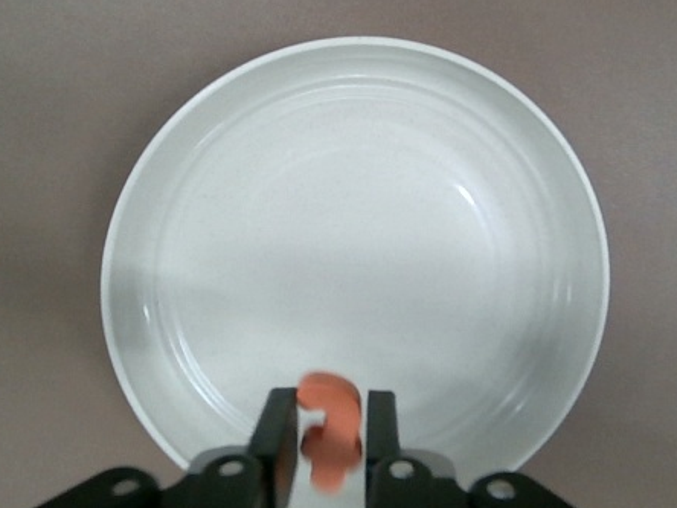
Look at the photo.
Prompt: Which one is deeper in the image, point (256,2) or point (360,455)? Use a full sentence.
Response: Given point (360,455) and point (256,2), the farther one from the lens is point (256,2).

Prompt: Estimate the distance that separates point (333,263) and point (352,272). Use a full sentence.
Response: From point (333,263) to point (352,272) it is 9mm.

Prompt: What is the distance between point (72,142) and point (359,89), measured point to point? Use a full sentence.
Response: The actual distance between point (72,142) and point (359,89) is close to 117mm.

